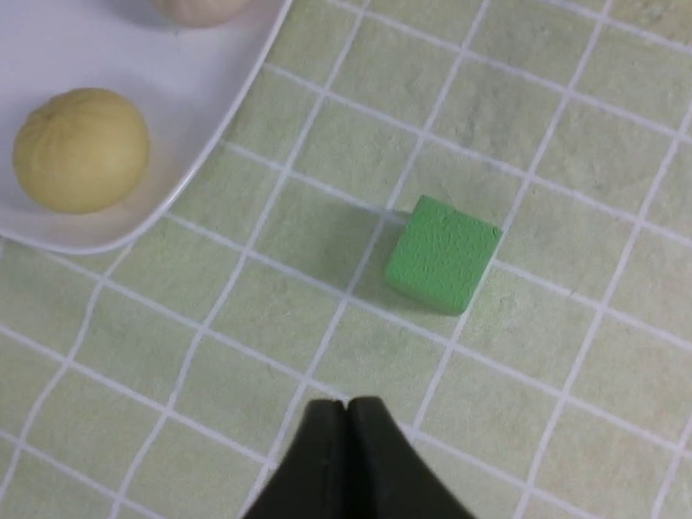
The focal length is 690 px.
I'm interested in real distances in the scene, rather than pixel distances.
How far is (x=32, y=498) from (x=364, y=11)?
0.261 metres

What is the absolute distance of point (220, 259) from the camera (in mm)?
304

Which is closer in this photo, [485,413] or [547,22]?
[485,413]

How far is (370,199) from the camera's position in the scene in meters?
0.306

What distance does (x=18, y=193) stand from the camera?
30.6 cm

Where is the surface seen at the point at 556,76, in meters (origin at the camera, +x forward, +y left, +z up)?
(0.311, -0.093, 0.081)

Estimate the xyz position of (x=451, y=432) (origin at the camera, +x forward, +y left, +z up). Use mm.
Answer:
(284, -43, -71)

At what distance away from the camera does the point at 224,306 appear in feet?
0.980

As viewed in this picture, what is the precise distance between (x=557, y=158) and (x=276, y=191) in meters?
0.124

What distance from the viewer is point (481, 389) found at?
0.288m

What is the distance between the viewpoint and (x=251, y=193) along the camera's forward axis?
0.308 m

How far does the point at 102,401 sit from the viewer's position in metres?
0.292

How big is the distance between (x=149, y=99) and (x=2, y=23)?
0.083m

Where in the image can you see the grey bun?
[198, 2]

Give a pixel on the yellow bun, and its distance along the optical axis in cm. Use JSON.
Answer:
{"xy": [81, 149], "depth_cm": 26.8}

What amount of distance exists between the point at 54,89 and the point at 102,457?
168 mm

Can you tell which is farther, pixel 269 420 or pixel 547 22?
pixel 547 22

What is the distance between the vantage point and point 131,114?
0.922 ft
